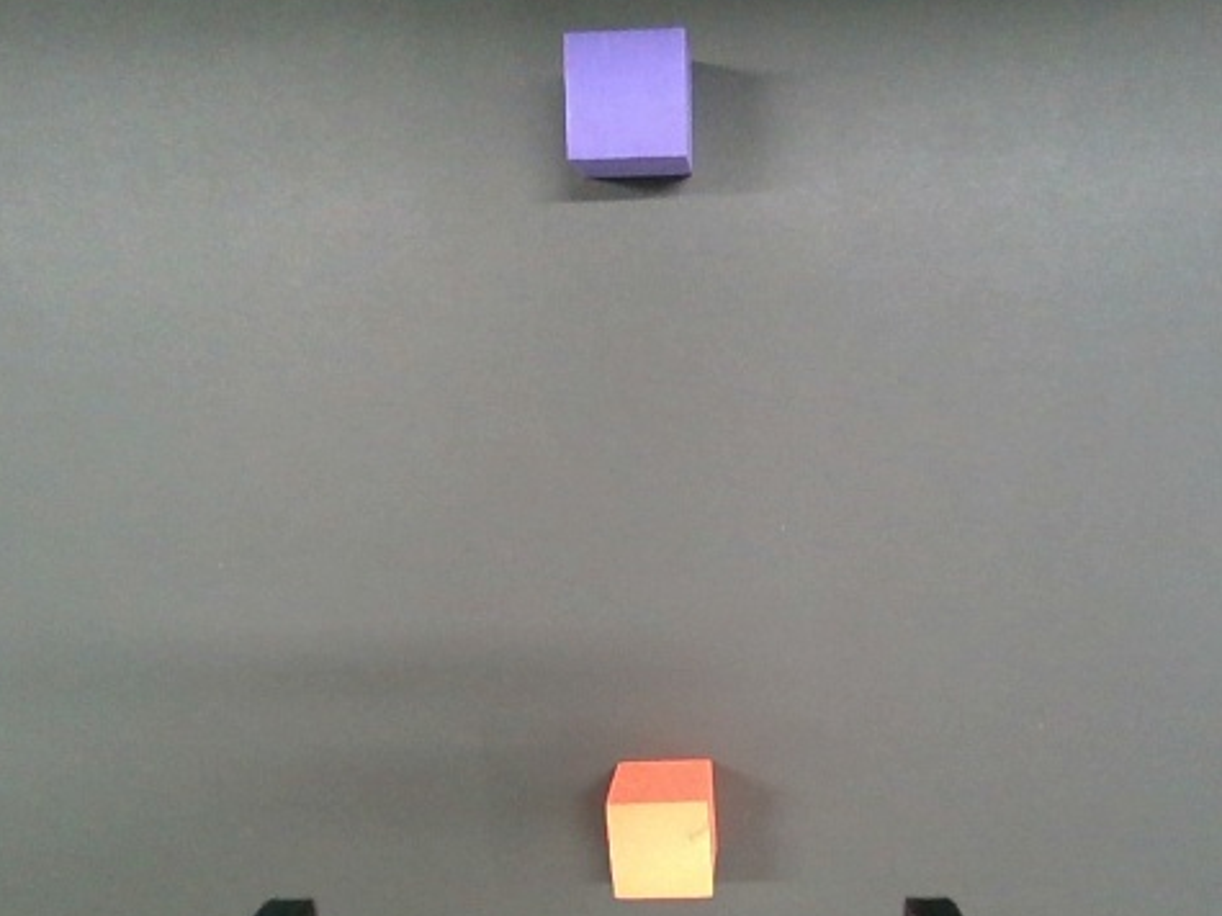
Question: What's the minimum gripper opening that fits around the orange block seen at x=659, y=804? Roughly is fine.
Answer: Probably around 6 cm.

